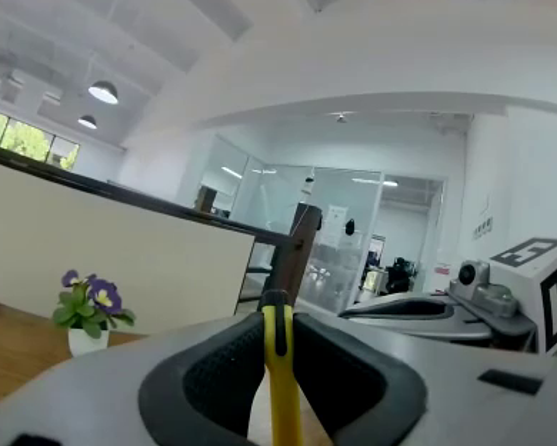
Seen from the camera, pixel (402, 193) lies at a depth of 4.5 meters.
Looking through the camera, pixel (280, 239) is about 1.3 meters away.
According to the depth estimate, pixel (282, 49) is 2.0 meters from the camera.
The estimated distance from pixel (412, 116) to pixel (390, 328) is 3.9 meters.
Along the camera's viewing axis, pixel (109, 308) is 0.3 meters out.
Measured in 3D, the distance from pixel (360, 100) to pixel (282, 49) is 1.3 meters.
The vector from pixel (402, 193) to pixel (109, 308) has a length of 5.3 meters.
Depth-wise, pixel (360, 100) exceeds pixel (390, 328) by 1.4 meters.
